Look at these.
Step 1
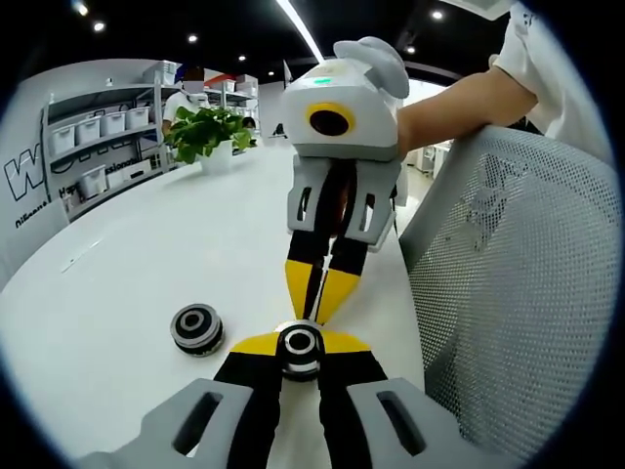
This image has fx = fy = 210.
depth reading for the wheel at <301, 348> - 0.11 metres
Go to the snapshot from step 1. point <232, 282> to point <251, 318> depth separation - 0.04 metres
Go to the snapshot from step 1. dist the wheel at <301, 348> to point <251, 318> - 0.06 metres
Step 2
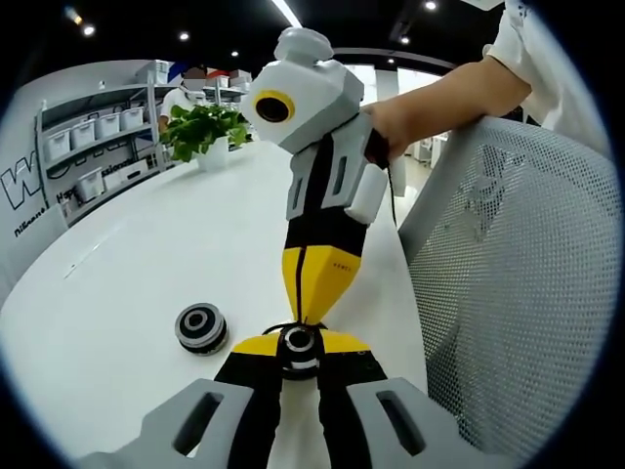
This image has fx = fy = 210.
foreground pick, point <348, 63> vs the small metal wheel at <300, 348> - The small metal wheel at <300, 348>
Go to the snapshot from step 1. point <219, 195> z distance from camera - 0.46 metres
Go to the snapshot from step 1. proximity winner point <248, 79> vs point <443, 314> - Point <443, 314>
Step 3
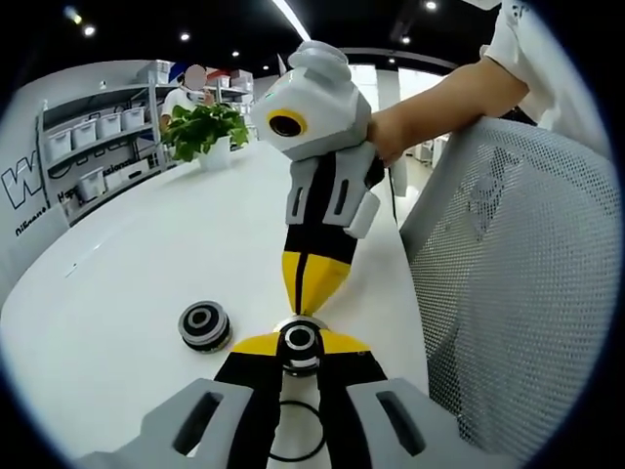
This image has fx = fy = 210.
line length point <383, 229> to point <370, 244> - 0.05 metres
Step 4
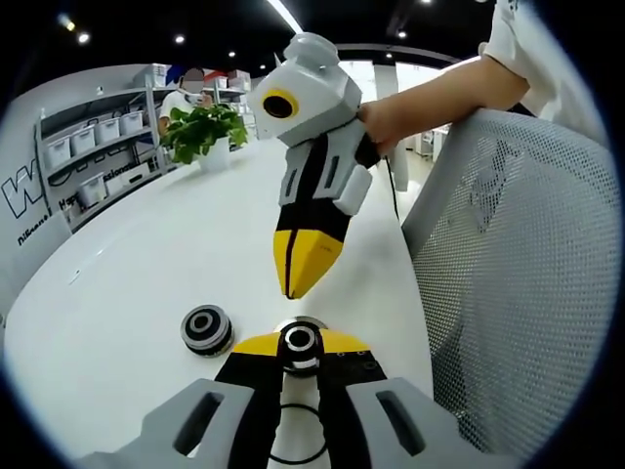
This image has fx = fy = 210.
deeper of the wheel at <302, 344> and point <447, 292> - Point <447, 292>
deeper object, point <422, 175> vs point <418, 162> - Point <418, 162>
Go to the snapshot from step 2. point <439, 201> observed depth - 0.21 metres
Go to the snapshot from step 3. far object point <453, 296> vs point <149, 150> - Point <149, 150>
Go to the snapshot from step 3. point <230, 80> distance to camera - 3.10 metres
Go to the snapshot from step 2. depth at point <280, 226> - 0.29 metres
